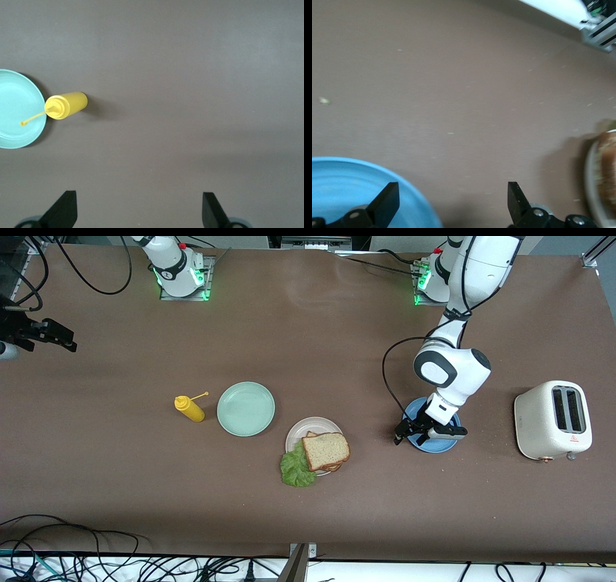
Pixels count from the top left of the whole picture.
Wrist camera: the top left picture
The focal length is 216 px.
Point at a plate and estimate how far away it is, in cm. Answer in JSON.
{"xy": [1, 109], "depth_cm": 54.6}
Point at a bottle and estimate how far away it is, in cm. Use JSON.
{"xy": [68, 105], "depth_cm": 42.4}
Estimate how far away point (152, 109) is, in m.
0.558
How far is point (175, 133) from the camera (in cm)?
57.2
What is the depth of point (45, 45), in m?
0.524
